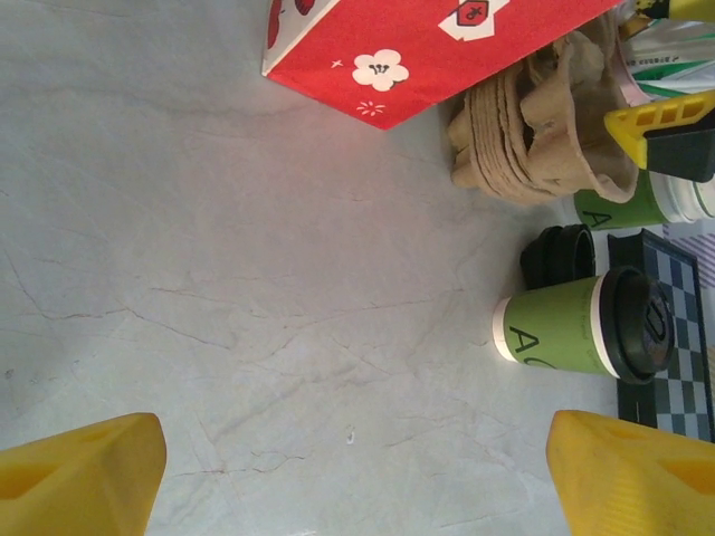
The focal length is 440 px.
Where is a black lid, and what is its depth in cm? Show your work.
Position in the image: (637, 317)
Endpoints: (624, 267), (650, 380)
Size in pixels = √((650 - 624)² + (380 - 267)²) = 116 px
Physical size ≈ 8.6 cm
Depth = focal length · physical size / size in pixels = 440 · 8.6 / 116 = 32.6 cm
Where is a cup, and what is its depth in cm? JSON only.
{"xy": [607, 324], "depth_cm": 30.6}
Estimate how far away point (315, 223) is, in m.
0.302
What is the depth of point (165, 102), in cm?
25.2
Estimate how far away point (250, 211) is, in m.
0.275
